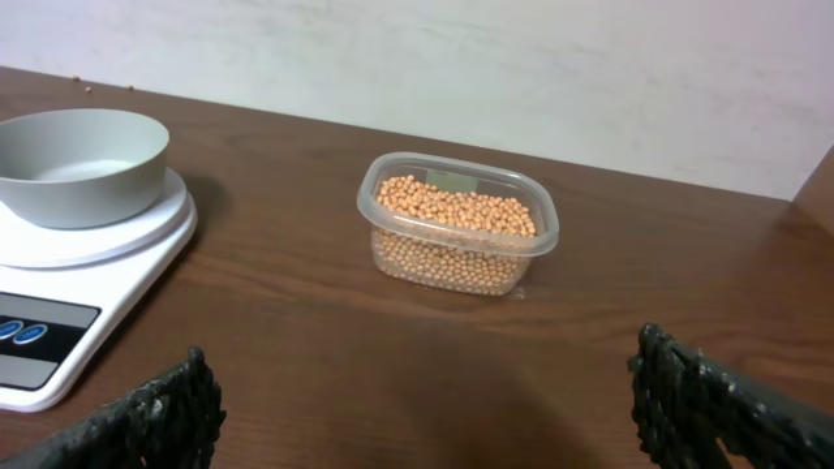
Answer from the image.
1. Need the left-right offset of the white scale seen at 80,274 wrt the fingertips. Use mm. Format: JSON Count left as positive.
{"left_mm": 225}
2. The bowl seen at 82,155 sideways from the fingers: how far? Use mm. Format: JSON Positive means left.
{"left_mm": 275}
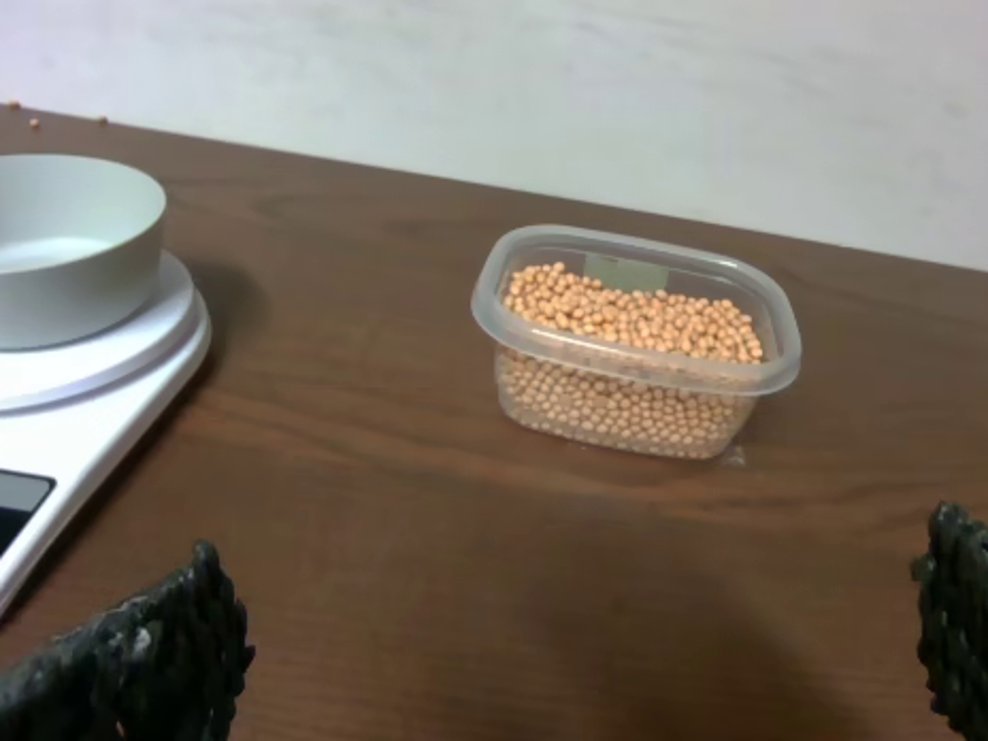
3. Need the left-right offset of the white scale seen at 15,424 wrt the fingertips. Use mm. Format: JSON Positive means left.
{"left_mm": 225}
